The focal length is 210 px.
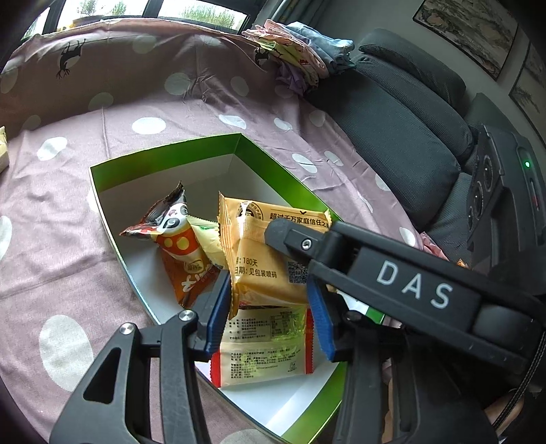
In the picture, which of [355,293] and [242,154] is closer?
[355,293]

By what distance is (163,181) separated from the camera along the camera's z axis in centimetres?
21.9

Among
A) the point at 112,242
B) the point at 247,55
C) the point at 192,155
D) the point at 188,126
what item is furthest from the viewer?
the point at 247,55

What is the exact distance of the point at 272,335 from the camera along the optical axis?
152 millimetres

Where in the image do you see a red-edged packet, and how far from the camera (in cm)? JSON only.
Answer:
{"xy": [266, 348], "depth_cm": 14.7}

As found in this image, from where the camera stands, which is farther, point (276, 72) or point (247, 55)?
point (276, 72)

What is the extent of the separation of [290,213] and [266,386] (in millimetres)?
152

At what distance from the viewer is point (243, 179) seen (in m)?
0.293

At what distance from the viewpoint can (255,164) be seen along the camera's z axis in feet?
0.886

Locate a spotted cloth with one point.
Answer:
[68, 239]

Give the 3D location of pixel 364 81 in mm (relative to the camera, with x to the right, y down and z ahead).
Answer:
(377, -588, 660)

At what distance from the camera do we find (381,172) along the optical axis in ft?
1.998

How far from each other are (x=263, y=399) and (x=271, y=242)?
5.67 inches

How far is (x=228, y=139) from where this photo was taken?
0.256 metres

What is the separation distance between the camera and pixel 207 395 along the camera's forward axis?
119 mm

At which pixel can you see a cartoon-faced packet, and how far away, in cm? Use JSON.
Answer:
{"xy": [177, 239], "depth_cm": 15.2}

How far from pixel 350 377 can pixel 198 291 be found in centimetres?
14.8

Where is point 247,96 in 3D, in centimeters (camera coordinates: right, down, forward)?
(-7.8, -37.4, 53.4)

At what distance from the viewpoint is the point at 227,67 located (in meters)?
0.466

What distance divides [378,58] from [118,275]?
3.771 feet
